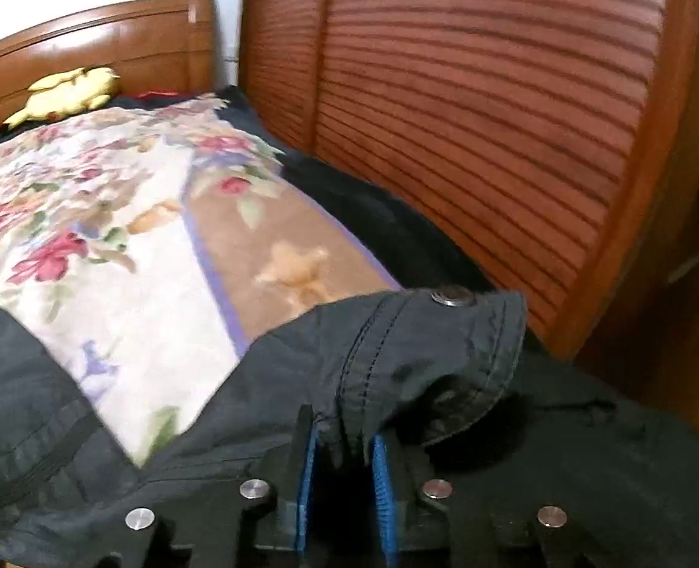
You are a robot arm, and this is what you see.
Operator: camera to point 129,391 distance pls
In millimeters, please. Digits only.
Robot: 271
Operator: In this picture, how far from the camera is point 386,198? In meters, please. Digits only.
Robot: 0.485
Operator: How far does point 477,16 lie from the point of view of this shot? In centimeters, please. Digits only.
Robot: 32.7
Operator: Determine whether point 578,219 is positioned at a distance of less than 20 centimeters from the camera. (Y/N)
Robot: N
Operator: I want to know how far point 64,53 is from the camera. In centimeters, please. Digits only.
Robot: 111.9
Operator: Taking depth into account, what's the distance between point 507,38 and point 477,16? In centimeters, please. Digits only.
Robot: 5.3
